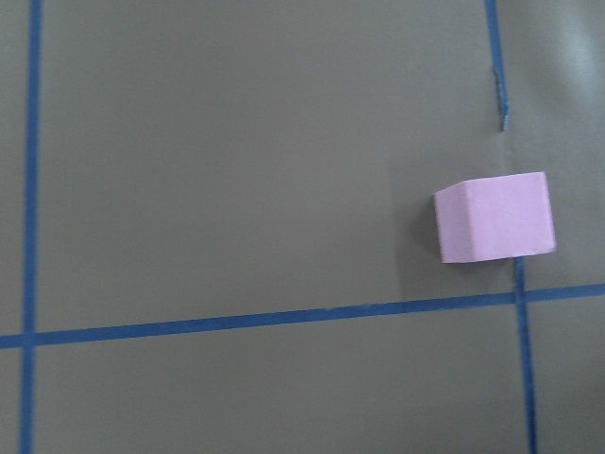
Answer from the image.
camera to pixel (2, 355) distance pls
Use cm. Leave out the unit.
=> 33
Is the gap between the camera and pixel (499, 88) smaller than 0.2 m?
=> Nope.
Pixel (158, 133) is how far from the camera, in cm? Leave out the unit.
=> 36
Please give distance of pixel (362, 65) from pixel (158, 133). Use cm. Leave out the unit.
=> 18
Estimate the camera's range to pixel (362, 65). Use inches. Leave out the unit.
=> 15
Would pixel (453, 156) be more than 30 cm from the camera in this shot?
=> Yep.
